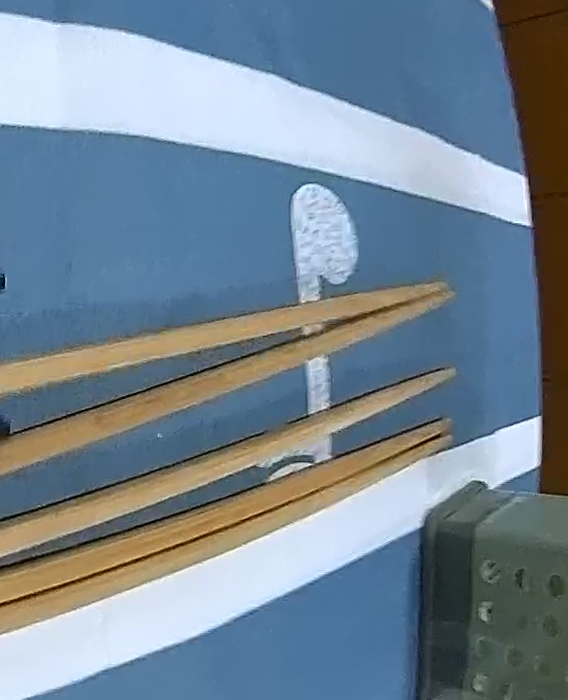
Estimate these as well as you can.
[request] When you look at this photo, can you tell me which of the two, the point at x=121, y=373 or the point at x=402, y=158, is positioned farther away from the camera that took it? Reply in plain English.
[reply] Ranking the point at x=121, y=373 and the point at x=402, y=158 by depth, the farther comes out as the point at x=402, y=158.
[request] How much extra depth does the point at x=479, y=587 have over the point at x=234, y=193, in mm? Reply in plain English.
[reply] The depth of the point at x=479, y=587 minus the depth of the point at x=234, y=193 comes out to 66 millimetres.
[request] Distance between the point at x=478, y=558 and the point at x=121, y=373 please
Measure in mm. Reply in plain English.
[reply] From the point at x=478, y=558 to the point at x=121, y=373 it is 171 millimetres.
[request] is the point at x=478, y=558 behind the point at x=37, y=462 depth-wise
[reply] Yes.
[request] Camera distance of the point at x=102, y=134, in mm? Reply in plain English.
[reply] Seen from the camera, the point at x=102, y=134 lies at a depth of 146 millimetres.
